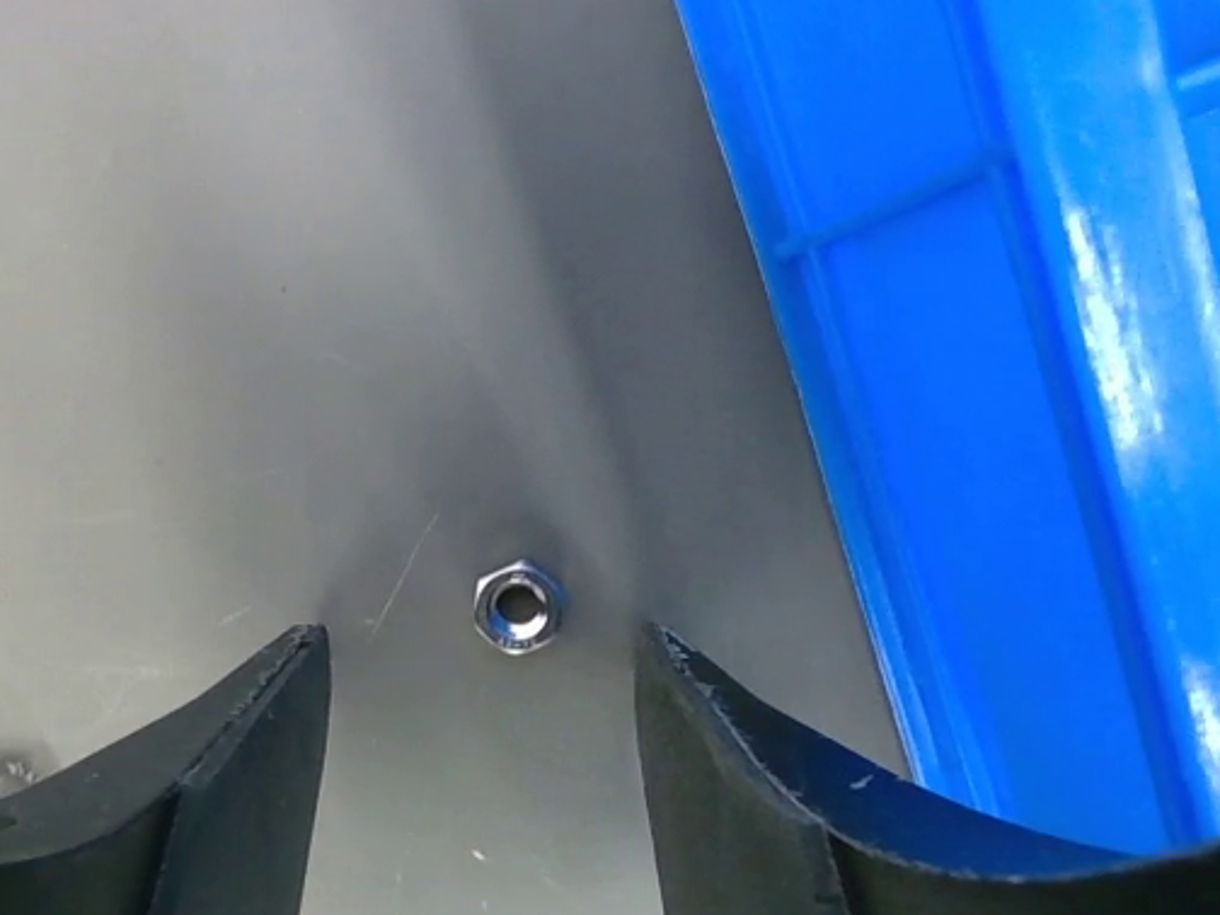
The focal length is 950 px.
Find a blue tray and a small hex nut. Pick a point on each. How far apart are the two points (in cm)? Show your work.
Blue tray: at (1027, 100), depth ≈ 5.9 cm
Small hex nut: at (516, 611), depth ≈ 15.1 cm
Gap across the image ≈ 4.9 cm
Depth gap = 15.1 - 5.9 = 9.2 cm
Straight-line distance = sqrt(gap across the image^2 + depth gap^2) = sqrt(4.9^2 + 9.2^2) = 10.4 cm
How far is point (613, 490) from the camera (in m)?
0.147
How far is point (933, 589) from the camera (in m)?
0.120
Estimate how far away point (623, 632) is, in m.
0.151
